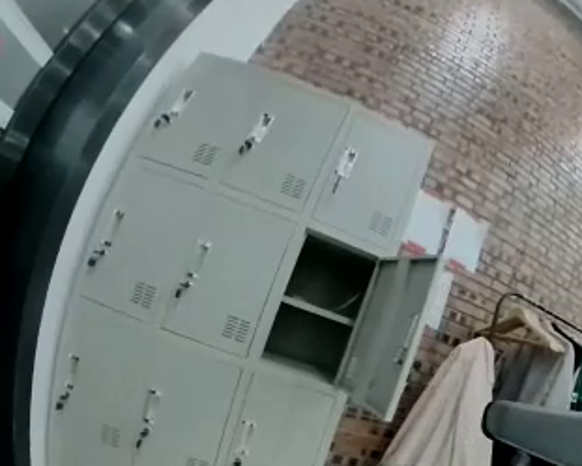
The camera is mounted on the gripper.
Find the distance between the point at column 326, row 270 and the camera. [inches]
44.8

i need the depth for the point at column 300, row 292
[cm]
111.3

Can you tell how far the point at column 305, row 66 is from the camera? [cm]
153.3

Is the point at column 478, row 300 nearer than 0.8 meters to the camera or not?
no

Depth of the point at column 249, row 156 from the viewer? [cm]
91.2

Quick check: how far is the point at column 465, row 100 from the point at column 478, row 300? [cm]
124.5

